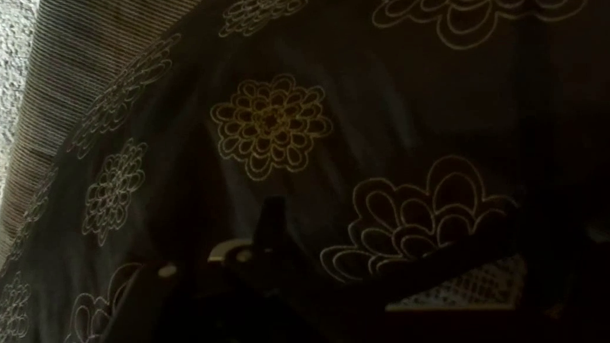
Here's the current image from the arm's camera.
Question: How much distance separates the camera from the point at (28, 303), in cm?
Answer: Maybe 22.8cm.

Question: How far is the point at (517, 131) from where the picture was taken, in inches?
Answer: Its depth is about 5.6in.

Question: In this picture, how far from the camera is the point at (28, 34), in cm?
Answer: That's 101.4cm.

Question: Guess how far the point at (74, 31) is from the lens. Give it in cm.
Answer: It's about 55.4cm away.

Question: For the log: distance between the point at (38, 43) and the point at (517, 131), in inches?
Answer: Just about 24.3in.

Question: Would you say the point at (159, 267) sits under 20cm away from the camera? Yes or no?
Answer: yes

